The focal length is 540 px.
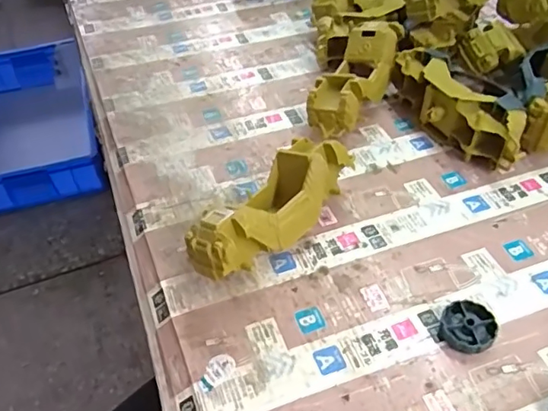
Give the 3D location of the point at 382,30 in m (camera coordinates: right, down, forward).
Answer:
(0.120, -0.195, 0.595)

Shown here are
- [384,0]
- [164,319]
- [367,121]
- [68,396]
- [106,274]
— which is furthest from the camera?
[106,274]

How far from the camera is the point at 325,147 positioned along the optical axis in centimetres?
46.5

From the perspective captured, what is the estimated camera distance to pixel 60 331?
4.029 feet

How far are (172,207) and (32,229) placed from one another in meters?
1.085

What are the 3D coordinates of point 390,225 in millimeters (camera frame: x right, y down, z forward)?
(104, 18, 477)

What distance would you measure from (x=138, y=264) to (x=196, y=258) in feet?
0.262

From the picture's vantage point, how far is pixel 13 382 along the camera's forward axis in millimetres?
1152

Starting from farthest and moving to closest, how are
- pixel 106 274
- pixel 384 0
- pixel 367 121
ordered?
pixel 106 274 → pixel 384 0 → pixel 367 121

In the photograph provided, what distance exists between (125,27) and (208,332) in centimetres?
52.3

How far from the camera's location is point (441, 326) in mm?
394

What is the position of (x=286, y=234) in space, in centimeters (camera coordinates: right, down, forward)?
(1.0, 2.3, 42.7)

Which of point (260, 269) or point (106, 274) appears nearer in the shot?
point (260, 269)

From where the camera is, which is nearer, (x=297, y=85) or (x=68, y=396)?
(x=297, y=85)

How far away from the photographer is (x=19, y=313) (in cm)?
127.2

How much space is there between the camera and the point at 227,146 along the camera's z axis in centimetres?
56.5

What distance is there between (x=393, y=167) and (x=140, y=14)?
46.7 cm

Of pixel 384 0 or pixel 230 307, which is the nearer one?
pixel 230 307

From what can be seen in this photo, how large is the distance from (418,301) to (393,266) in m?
0.038

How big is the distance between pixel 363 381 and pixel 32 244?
1251mm

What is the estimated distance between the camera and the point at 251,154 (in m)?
0.552

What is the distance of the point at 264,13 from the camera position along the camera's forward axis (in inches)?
30.90

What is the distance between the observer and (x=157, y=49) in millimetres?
714
